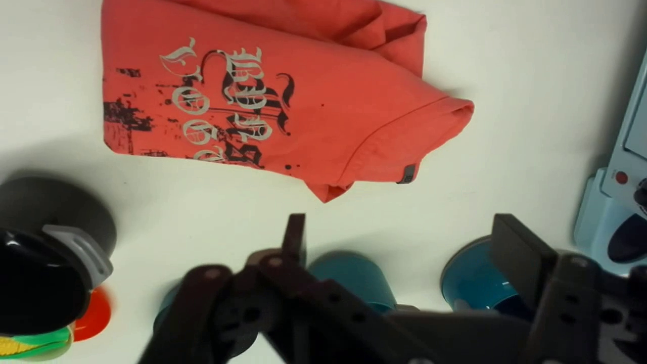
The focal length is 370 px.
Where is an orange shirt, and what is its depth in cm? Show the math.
Position in the image: (270, 85)
Edges: (104, 101), (469, 101)
Size in the image = 469 − 104 = 365 px
Actual size ≈ 29.7 cm
Distance = focal length × actual size / size in the image = 370 × 29.7 / 365 = 30.1 cm
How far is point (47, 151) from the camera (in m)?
0.317
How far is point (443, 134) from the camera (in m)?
0.334
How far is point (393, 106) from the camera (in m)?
0.305
